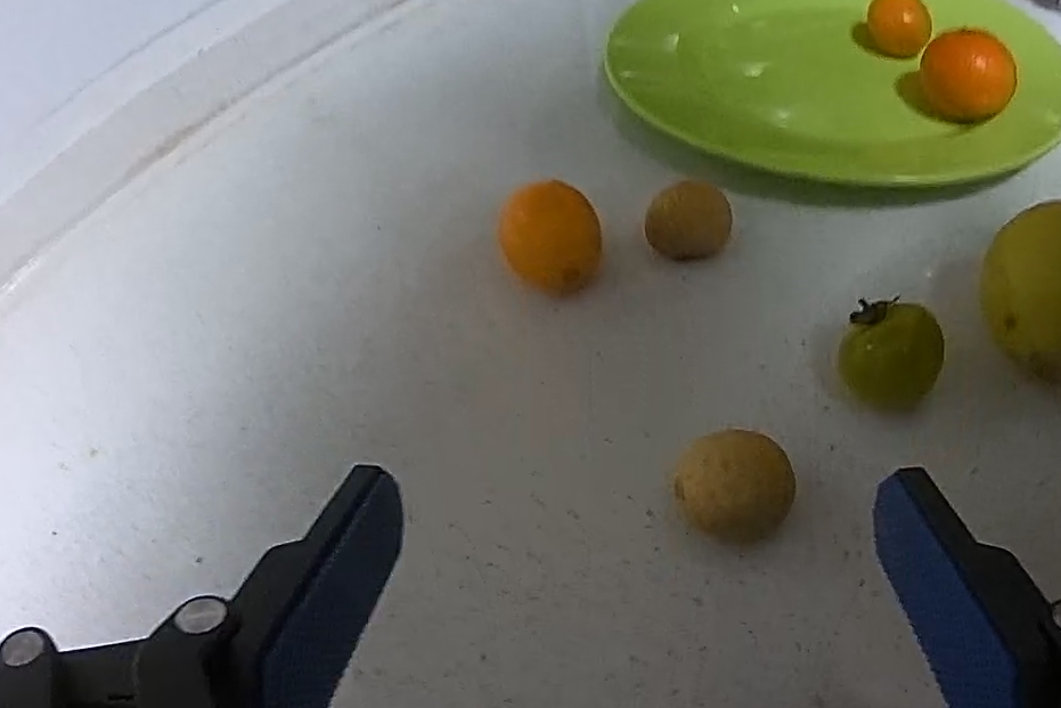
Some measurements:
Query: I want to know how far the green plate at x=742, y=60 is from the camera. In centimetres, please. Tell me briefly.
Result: The depth of the green plate at x=742, y=60 is 31.6 centimetres.
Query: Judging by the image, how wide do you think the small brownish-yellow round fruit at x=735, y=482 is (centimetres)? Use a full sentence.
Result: A gripper closing on the small brownish-yellow round fruit at x=735, y=482 needs an opening of about 2.8 centimetres.
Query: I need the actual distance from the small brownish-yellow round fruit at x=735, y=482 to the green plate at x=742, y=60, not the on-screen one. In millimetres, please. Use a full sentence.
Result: From the small brownish-yellow round fruit at x=735, y=482 to the green plate at x=742, y=60 it is 226 millimetres.
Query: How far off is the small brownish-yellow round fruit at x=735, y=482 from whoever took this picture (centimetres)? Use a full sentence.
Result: Looking through the camera, the small brownish-yellow round fruit at x=735, y=482 is about 14.9 centimetres away.
